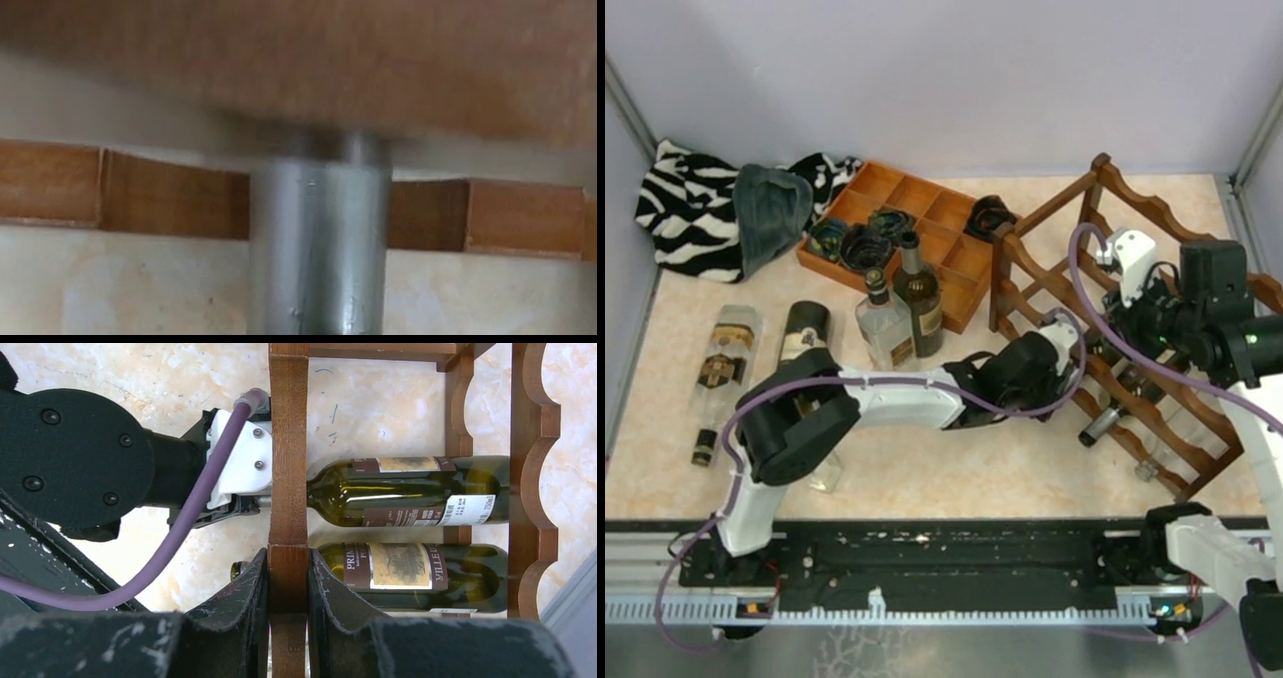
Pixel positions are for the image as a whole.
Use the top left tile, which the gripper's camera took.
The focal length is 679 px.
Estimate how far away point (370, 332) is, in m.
0.122
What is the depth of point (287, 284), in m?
0.121
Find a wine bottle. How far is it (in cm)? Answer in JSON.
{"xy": [317, 262], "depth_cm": 11.9}
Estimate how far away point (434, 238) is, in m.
0.139
